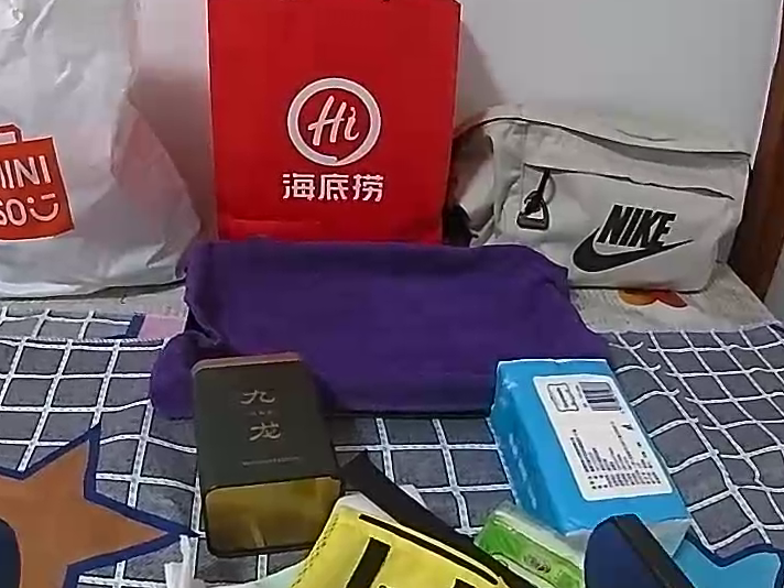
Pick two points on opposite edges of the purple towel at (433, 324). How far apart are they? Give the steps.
Actual size ≈ 34.6 cm
Endpoints: (186, 328), (583, 322)
Size in pixels = √((583 − 186)² + (328 − 322)²) = 397 px
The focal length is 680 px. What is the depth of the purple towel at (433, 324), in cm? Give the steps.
Depth = focal length × actual size ÷ size in pixels = 680 × 34.6 ÷ 397 = 59.3 cm
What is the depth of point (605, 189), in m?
0.64
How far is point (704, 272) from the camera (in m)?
0.68
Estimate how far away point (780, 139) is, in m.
0.72
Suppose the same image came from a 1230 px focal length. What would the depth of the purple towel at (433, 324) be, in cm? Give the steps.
Depth = focal length × actual size ÷ size in pixels = 1230 × 34.6 ÷ 397 = 107.2 cm
